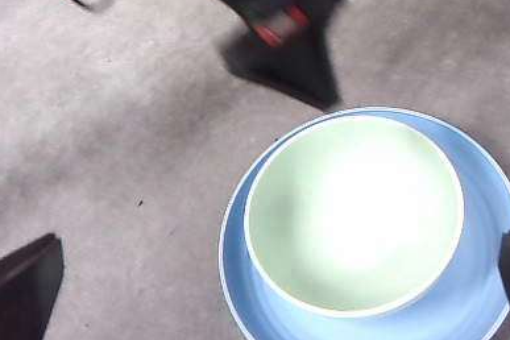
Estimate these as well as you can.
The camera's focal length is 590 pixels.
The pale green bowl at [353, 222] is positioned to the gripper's right.
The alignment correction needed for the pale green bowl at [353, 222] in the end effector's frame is 0.051 m to the right and 0.154 m down.
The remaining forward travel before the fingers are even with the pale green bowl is 0.257 m.
